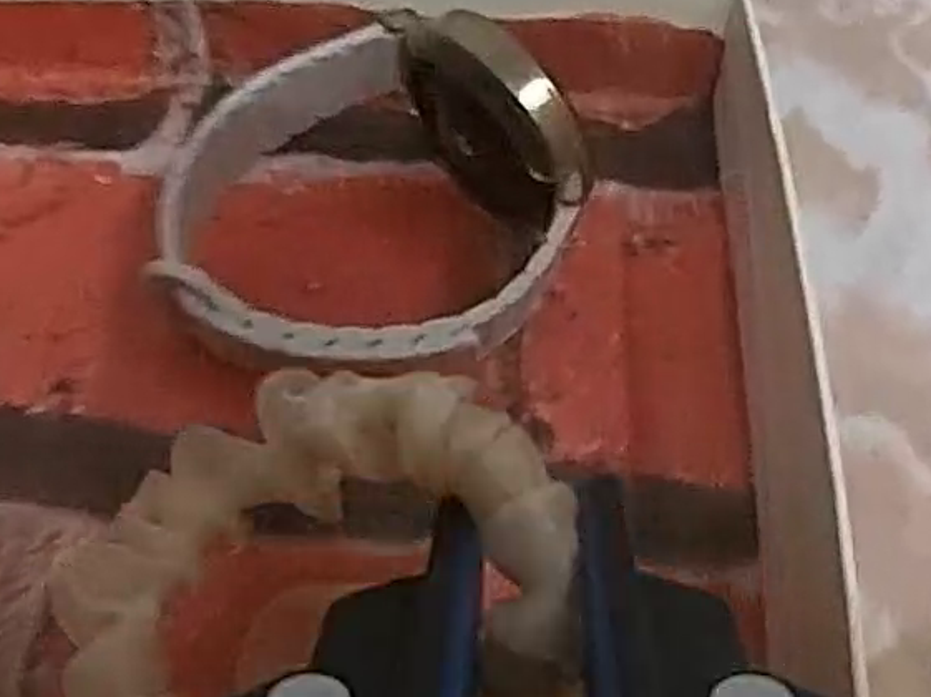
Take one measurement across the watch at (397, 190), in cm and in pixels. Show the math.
Real size ≈ 7.0 cm
Edge pixels: (161, 190), (586, 190)
Size in the image = 586 - 161 = 425 px
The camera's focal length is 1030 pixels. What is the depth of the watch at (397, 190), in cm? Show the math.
Distance = focal length × real size / size in the image = 1030 × 7.0 / 425 = 17.0 cm
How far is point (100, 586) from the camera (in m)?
0.114
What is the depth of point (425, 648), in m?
0.086
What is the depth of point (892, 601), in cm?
15.3
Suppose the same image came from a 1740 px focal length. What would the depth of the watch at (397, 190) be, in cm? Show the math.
Distance = focal length × real size / size in the image = 1740 × 7.0 / 425 = 28.7 cm
